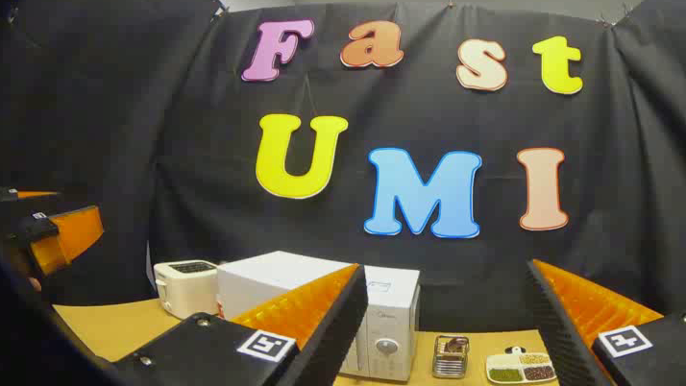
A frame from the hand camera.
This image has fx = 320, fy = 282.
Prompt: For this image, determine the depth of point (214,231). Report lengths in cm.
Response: roughly 108.6 cm

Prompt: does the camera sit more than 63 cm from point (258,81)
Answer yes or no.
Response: yes

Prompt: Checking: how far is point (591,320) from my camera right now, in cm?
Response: roughly 7.7 cm

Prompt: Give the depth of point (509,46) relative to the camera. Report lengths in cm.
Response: roughly 88.0 cm

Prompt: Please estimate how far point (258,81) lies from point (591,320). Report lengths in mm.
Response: roughly 1249 mm

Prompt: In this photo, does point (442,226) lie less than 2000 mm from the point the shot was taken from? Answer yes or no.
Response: yes

